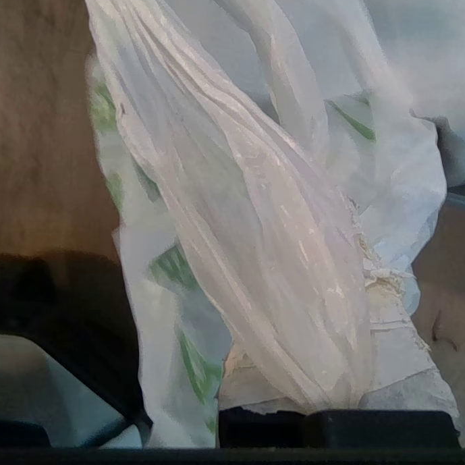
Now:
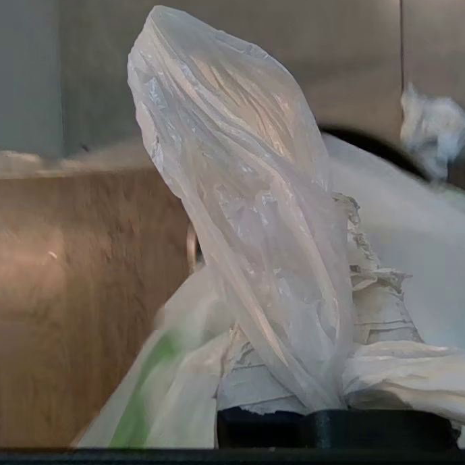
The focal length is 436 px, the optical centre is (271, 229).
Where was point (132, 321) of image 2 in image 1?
[42, 130]
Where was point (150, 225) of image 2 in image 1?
[78, 28]
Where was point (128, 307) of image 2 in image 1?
[39, 114]
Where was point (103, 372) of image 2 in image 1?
[0, 179]
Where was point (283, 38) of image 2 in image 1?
out of view
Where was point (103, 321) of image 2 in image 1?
[7, 124]
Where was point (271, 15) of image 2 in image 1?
out of view
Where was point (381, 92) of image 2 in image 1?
out of view
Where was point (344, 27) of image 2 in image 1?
out of view
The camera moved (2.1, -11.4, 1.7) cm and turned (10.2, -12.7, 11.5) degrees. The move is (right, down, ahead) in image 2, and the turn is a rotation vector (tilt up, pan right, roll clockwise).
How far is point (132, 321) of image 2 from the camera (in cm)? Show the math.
Match in image 1: (42, 130)
Lens distortion: small
With the camera's turn undone = (42, 130) rotated by (-10.2, 12.7, -11.5) degrees = (150, 247)
Parallax in y = 247 − 321 = -74 px
Pixels from centre = 247 − 229 = 18 px
Depth = (focal length × move down − pixels from centre × move ahead) ÷ parallax = (436 × (-11.4) − 18 × 1.7) ÷ (-74) = (-4970.4 − 30.6) ÷ (-74) = -5001 ÷ (-74) = 67.6 cm
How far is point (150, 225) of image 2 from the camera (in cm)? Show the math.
Match in image 1: (78, 28)
Lens distortion: small
With the camera's turn undone = (78, 28) rotated by (-10.2, 12.7, -11.5) degrees = (168, 154)
Parallax in y = 154 − 225 = -71 px
Pixels from centre = 154 − 229 = -75 px
Depth = (focal length × move down − pixels from centre × move ahead) ÷ parallax = (436 × (-11.4) − (-75) × 1.7) ÷ (-71) = (-4970.4 − (-127.5)) ÷ (-71) = -4842.9 ÷ (-71) = 68.2 cm
